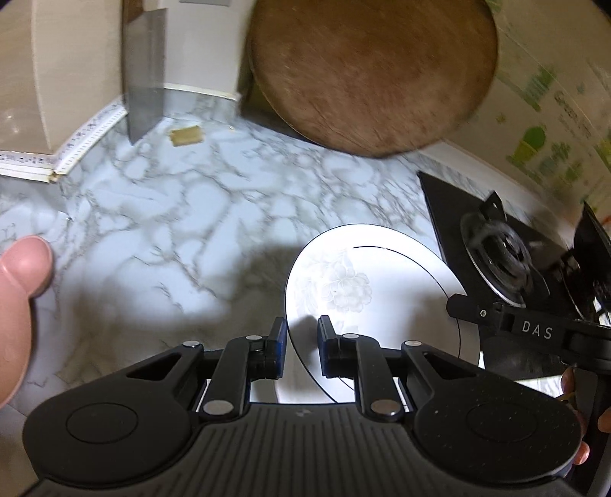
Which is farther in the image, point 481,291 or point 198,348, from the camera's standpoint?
point 481,291

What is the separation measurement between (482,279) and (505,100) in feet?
1.330

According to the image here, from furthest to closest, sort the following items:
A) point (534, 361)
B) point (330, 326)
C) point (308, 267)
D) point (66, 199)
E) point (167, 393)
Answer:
point (534, 361)
point (66, 199)
point (308, 267)
point (330, 326)
point (167, 393)

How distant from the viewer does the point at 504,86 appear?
1.341ft

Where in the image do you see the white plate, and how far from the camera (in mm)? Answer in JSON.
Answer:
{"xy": [374, 291], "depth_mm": 196}

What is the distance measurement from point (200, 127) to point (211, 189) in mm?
121

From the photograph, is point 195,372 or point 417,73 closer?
point 195,372

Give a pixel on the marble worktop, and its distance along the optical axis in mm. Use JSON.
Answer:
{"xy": [183, 214], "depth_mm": 296}

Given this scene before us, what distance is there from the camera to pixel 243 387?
69 mm

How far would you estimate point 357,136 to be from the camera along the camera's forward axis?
1.427 ft

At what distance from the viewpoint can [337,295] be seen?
0.185 m

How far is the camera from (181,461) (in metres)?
0.041

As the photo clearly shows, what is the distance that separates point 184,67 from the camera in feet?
1.110

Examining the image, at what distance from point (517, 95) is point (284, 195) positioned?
55.8 centimetres

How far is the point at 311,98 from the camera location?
0.378 m

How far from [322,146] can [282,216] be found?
7.44 inches

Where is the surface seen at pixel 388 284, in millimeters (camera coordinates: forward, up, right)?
(201, -21, 62)

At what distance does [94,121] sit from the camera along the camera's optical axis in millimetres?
250

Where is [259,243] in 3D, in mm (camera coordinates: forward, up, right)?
(303, 12, -45)
